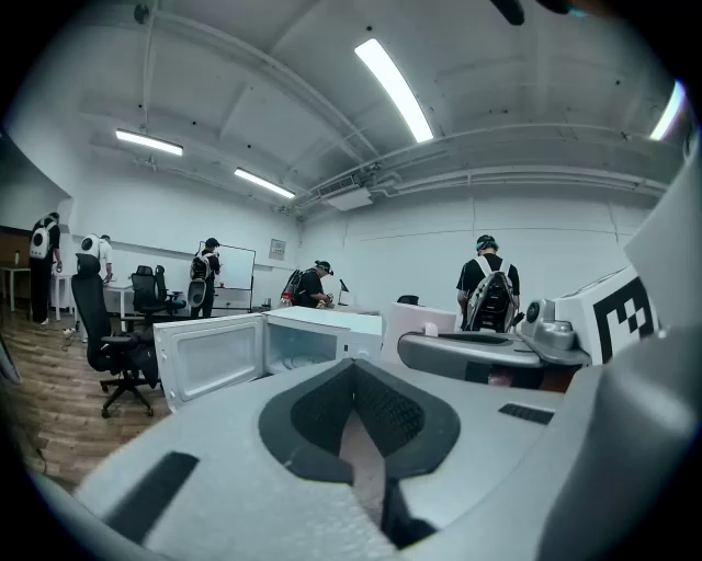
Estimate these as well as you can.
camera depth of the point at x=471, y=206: 7.1 feet.
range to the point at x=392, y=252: 9.9 feet.
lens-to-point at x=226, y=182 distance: 9.4 feet.
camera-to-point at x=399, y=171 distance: 8.4 feet.
